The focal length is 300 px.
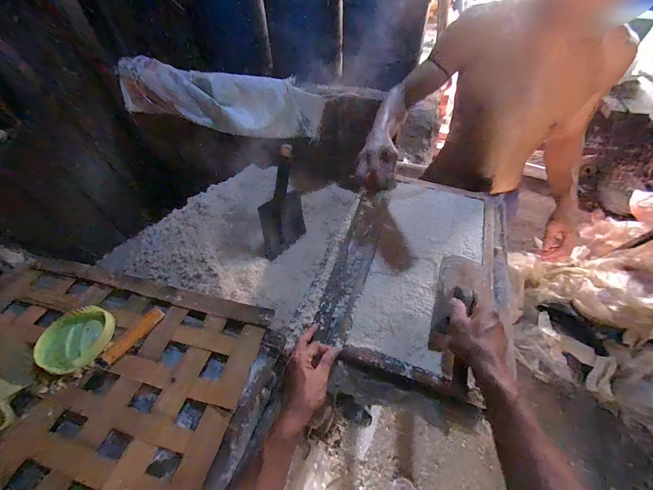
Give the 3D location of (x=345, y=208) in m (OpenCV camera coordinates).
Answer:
(0.081, -0.157, 1.288)

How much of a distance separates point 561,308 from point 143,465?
169.6cm

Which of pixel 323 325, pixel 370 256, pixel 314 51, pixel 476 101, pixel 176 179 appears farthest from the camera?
pixel 314 51

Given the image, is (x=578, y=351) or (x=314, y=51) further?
(x=314, y=51)

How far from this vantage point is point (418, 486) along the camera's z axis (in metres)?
1.142

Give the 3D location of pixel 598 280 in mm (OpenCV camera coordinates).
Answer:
(1281, 169, 1399)

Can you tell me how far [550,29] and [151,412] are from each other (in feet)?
3.458

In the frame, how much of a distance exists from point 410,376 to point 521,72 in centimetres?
74.6

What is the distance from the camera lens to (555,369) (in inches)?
53.05

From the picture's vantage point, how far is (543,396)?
1349 mm

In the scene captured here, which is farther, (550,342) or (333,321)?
(550,342)

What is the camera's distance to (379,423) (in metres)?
1.257

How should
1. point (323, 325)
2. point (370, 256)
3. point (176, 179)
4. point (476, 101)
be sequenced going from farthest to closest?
1. point (176, 179)
2. point (476, 101)
3. point (370, 256)
4. point (323, 325)

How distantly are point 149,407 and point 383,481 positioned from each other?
1096mm

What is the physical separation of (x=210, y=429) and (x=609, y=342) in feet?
5.350

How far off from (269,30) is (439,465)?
2.782 m

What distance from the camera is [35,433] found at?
416mm

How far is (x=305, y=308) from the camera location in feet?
2.546

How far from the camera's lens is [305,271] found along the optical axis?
1123 mm

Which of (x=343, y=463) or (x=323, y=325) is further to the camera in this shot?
(x=343, y=463)

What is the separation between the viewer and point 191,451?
1.317 feet

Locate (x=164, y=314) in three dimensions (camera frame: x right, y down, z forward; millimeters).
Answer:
(-288, 124, 525)

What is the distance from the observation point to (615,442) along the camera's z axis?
47.72 inches
